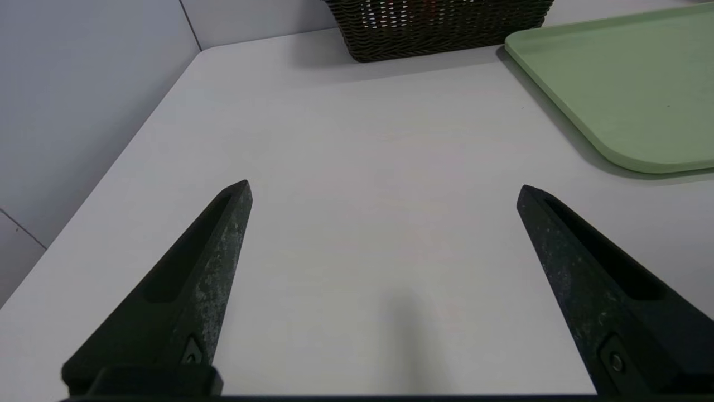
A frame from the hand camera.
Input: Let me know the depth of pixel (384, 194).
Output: 26.8 cm
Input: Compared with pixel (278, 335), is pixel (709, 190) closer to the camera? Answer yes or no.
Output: no
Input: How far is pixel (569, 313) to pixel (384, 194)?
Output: 18.1 cm
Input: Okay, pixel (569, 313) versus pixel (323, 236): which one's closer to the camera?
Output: pixel (569, 313)
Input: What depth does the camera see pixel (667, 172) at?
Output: 24.0 cm
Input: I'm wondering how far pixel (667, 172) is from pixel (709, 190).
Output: 2.4 cm
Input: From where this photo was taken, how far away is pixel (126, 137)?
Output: 41.6 cm
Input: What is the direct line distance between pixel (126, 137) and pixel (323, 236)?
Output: 31.4 cm
